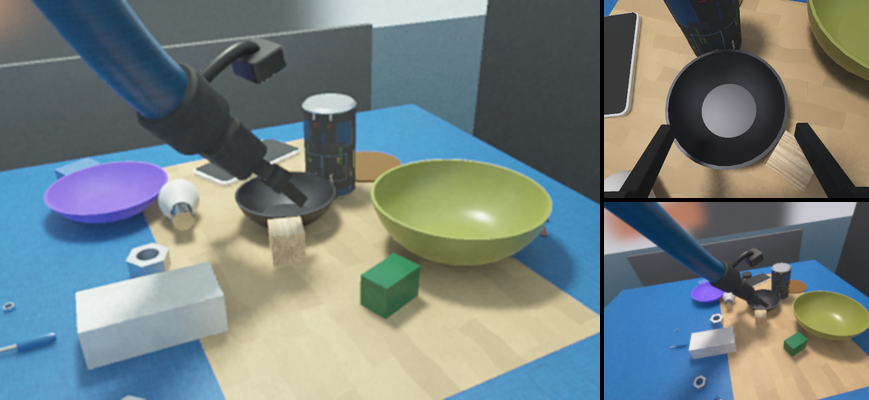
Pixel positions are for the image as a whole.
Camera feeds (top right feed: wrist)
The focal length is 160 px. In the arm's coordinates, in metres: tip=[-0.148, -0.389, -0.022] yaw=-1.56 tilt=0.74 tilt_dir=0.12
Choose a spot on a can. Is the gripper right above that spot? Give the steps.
Can: at (704, 12)
Where the gripper would land if lowered straight down: (738, 134)
Error right in the picture: about -0.019 m
Error up in the picture: about 0.089 m
Picture right, in the arm's axes = (cos(yaw), sin(yaw)) = (cos(-1.56), sin(-1.56)) = (0.011, -1.000)
Picture up, in the arm's axes = (-sin(yaw), cos(yaw)) = (1.000, 0.011)
Move = error right * picture right + error up * picture up = -0.019 * (0.011, -1.000) + 0.089 * (1.000, 0.011) = (0.089, 0.020) m
New position = tip + move = (-0.148, -0.389) + (0.089, 0.020) = (-0.059, -0.369) m
Distance to move = sqrt(0.089^2 + 0.020^2) = 0.091 m
Lined up (within 0.02 m)? 0.091 >= 0.02, so no
